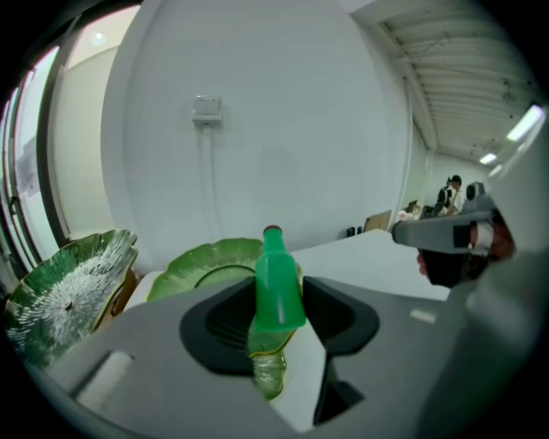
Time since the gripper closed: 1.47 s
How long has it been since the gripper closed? 1.47 seconds
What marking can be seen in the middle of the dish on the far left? It has whitish streaks spreading out from the centre over the green.
Which is nearer to the camera, would you say: point (316, 198) or point (261, 292)? Use a full sentence. Between point (316, 198) and point (261, 292), the one closer to the camera is point (261, 292).
Compare the depth of point (286, 157) and point (334, 275); which is closer to the camera? Use a full sentence. Of point (286, 157) and point (334, 275), the lower depth value goes to point (334, 275).
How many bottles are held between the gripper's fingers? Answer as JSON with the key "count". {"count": 1}
Which object, the small green bottle located at (277, 282) or point (302, 117), has more distance to the camera? Use a full sentence. Of the two, the small green bottle located at (277, 282) and point (302, 117), the farther is point (302, 117).
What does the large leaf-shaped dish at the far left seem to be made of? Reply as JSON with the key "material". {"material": "glazed ceramic"}
